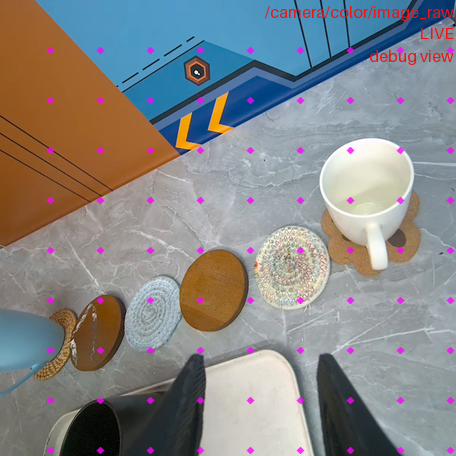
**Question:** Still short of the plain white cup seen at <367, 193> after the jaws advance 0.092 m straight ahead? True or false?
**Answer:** True

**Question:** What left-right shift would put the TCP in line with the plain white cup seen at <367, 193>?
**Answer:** Right 0.125 m

